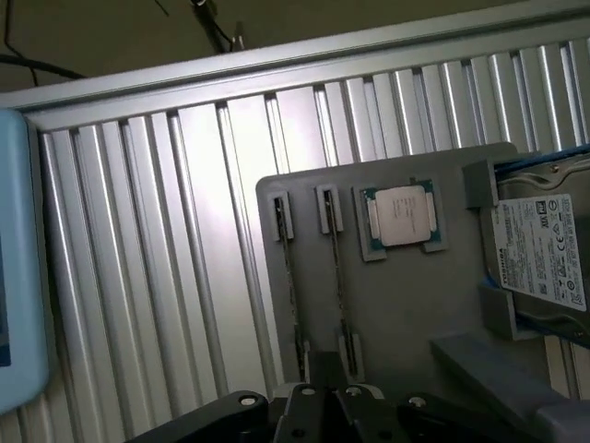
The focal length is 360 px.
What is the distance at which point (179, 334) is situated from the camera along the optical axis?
290 mm

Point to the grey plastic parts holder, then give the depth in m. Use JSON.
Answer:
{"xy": [395, 318], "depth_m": 0.281}

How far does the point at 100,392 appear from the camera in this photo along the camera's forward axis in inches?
11.32

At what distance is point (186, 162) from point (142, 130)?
0.143 ft

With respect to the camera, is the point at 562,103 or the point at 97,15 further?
the point at 97,15

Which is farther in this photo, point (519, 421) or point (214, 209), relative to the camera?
point (214, 209)

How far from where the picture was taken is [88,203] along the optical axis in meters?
0.294

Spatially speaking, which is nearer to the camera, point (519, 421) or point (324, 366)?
point (324, 366)

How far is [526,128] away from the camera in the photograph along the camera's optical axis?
29.1 cm

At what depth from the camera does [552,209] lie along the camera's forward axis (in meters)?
0.197

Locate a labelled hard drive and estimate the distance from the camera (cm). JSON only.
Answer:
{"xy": [540, 248], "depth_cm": 21.1}

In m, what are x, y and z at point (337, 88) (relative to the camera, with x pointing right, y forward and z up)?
(0.035, 0.290, 0.110)

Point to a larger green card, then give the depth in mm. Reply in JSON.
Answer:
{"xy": [289, 268], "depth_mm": 261}

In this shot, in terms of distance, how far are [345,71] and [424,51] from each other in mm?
67

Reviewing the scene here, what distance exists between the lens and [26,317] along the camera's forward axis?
0.824ft

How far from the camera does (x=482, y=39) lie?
291 millimetres

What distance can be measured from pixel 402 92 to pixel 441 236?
119 millimetres

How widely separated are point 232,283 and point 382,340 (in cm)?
12.5

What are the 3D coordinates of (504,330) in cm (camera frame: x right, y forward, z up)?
(14.8, 25.3, -7.4)

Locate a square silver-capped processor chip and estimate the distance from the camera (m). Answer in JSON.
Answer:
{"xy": [404, 213], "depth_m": 0.269}

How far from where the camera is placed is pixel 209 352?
0.291 m

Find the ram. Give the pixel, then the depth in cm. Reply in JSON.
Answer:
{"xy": [337, 278], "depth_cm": 27.4}
